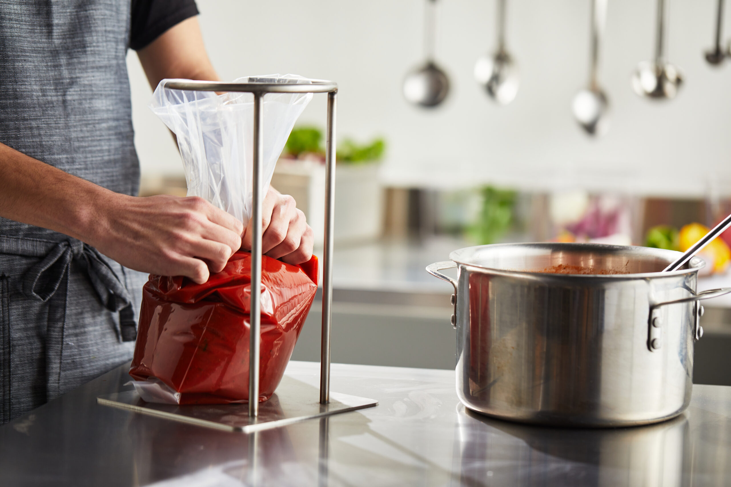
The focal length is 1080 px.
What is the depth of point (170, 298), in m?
1.177
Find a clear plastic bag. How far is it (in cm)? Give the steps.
Location: (220, 305)
Edges: (208, 401), (243, 77)
Apparent span = sqrt((243 - 208)**2 + (401 - 77)**2) = 326 px
Real span ~ 36.0 cm
Depth = focal length * real span / apparent span = 1080 * 36.0 / 326 = 119.3 cm
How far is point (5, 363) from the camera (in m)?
1.472
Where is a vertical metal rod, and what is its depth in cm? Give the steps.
Location: (255, 264)
Edges: (253, 417), (259, 93)
Apparent span = sqrt((259 - 253)**2 + (417 - 93)**2) = 324 px
Real span ~ 33.4 cm
Depth = focal length * real span / apparent span = 1080 * 33.4 / 324 = 111.3 cm
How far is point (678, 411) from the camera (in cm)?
117.5
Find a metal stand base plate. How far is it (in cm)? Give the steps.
Location: (237, 414)
Edges: (96, 401), (377, 404)
Apparent span = sqrt((377 - 96)**2 + (404 - 401)**2) = 281 px
Real span ~ 31.0 cm
Depth = focal length * real span / apparent span = 1080 * 31.0 / 281 = 119.1 cm
